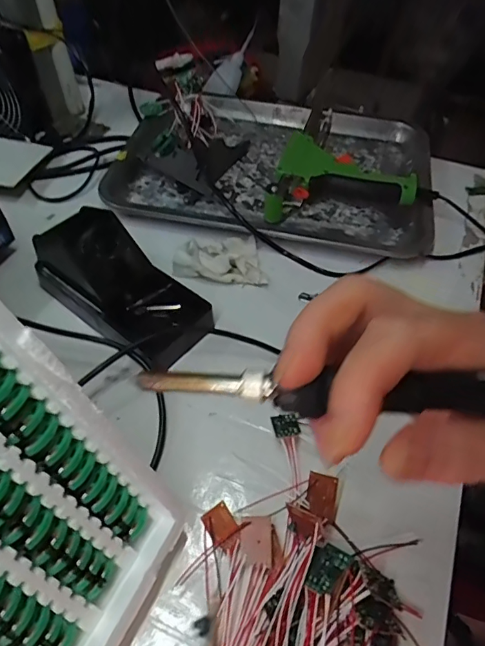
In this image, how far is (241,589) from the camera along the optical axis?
280mm

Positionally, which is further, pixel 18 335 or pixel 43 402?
pixel 43 402

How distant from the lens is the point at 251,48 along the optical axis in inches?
27.68

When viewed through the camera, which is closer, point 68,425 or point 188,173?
point 68,425

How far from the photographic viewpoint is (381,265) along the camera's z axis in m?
0.457

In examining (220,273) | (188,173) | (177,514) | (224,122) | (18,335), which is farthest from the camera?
(224,122)

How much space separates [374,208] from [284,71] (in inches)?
11.46

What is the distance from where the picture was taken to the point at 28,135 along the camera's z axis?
0.578m

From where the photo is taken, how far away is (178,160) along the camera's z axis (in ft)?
1.687

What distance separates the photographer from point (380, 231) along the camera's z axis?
0.497 metres

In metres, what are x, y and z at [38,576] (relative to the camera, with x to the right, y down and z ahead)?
(-0.098, 0.121, 0.229)

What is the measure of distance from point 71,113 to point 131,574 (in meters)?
0.555

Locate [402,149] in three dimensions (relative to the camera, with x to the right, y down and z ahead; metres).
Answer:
(0.191, -0.207, 0.574)

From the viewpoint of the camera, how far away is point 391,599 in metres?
0.267

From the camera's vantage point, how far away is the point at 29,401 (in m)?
0.230

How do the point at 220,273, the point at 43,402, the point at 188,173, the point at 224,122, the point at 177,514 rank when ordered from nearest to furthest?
1. the point at 43,402
2. the point at 177,514
3. the point at 220,273
4. the point at 188,173
5. the point at 224,122

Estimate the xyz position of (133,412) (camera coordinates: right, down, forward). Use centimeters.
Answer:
(-8.0, 6.6, 35.5)

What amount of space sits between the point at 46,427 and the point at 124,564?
0.318 feet

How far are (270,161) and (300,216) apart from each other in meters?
0.107

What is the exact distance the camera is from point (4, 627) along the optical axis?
0.215 metres

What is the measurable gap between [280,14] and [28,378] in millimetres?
581

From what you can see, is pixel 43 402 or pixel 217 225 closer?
pixel 43 402

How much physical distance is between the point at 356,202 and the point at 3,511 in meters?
0.431
